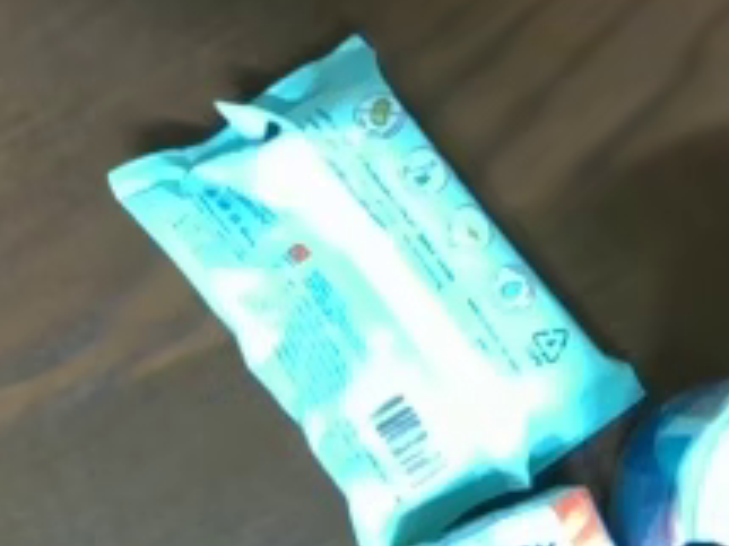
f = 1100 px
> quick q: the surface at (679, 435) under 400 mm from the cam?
Yes.
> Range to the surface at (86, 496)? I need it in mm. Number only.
319
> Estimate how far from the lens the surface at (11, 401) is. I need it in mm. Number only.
323
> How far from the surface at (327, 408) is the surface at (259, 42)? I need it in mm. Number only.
116
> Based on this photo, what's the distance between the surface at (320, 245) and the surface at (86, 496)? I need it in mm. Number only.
102
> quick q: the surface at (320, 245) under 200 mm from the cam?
No.
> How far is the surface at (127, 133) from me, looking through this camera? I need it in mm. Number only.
338
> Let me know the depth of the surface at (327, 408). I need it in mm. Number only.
308
